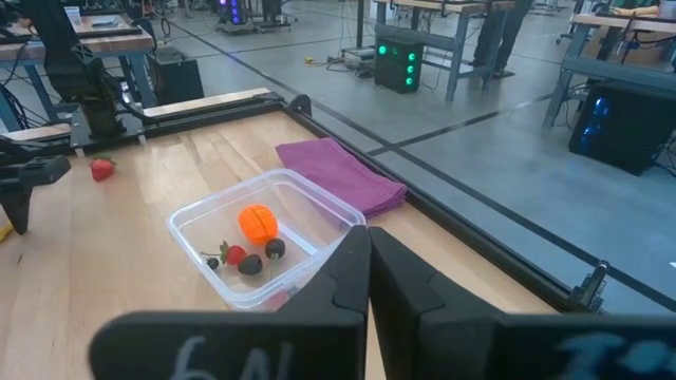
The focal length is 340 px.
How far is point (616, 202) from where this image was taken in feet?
6.59

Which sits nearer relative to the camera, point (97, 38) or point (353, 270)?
point (353, 270)

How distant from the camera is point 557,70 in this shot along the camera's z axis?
4213 millimetres

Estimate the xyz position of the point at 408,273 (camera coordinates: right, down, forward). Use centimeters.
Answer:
(1.5, 1.8, 7.2)

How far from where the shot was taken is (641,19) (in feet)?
7.05

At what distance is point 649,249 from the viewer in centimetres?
168.8

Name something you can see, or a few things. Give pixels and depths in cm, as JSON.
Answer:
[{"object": "orange ball", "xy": [259, 223], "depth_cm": 41.1}]

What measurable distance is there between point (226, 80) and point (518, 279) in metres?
3.94

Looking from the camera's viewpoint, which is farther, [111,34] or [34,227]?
[111,34]

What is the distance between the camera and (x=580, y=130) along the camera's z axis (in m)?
2.50

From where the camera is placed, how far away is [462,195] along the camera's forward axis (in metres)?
2.03

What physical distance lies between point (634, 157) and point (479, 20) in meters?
2.20

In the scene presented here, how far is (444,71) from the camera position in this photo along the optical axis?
3.73 m

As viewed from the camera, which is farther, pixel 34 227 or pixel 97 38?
pixel 97 38

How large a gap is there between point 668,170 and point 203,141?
3002mm

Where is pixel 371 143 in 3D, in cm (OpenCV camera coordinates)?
(26.4, -33.5, 260.5)

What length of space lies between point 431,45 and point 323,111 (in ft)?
3.99

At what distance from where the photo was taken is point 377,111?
10.267ft
